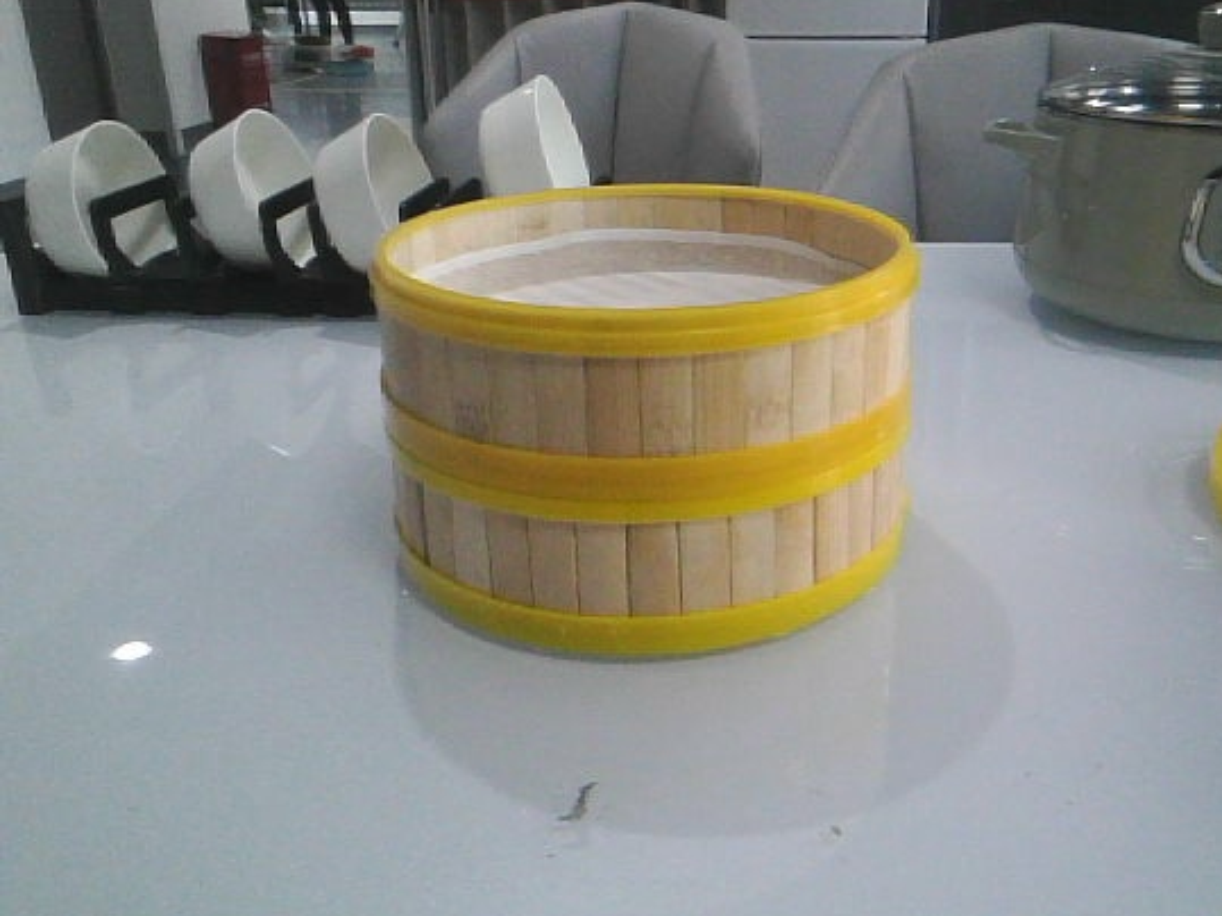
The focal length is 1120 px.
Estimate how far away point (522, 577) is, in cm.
39.8
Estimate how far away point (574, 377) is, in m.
0.365
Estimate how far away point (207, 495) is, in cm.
53.4
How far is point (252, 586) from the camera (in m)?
0.456
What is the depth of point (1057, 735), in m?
0.366
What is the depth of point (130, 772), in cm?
34.9
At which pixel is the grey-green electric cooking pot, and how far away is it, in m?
(1157, 234), 0.659 m
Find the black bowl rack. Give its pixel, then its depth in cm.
(148, 264), 84.0 cm
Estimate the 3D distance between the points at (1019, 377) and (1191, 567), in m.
0.222
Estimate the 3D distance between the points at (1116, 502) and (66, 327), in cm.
69.0
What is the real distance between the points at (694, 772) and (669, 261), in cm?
28.7
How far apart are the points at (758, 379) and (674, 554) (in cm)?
6.7
